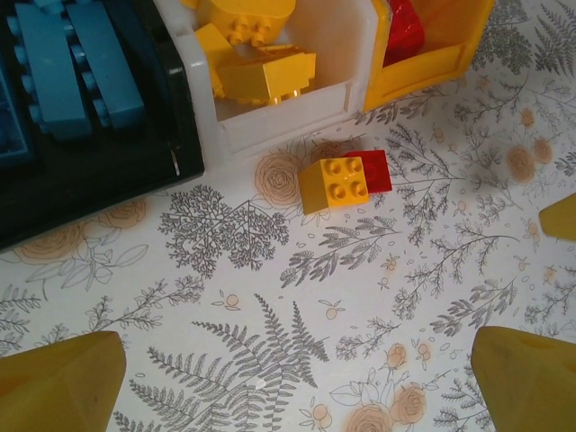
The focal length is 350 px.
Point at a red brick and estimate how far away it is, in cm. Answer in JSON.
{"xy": [376, 170], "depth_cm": 25.9}
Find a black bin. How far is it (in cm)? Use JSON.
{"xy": [89, 193], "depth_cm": 17.4}
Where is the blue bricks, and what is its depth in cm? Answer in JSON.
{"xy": [81, 62], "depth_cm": 19.0}
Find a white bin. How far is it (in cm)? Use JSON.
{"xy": [280, 122], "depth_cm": 21.6}
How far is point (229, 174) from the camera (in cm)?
24.1
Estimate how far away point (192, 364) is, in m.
0.216
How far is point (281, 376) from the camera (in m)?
0.235
